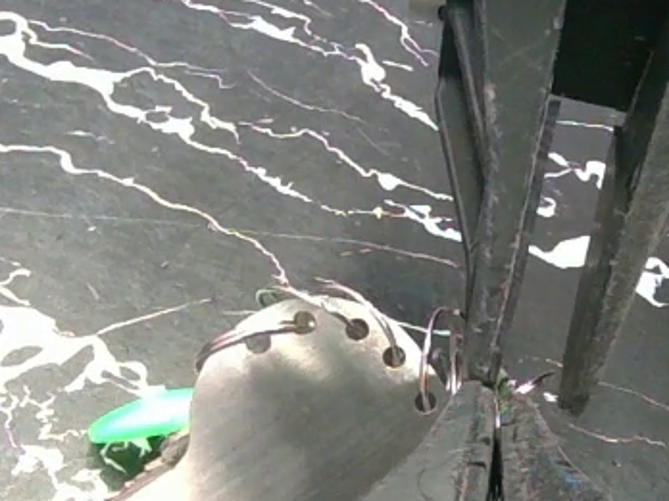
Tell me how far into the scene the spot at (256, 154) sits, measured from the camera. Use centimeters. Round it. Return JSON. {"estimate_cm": 28}
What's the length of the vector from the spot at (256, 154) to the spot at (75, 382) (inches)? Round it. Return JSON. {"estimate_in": 4}
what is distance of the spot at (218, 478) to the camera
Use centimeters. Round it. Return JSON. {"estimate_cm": 15}
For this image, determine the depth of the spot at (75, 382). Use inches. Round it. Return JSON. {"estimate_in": 9}
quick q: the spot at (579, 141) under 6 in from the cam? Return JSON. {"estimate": false}
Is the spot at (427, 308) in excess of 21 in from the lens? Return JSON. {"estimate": false}
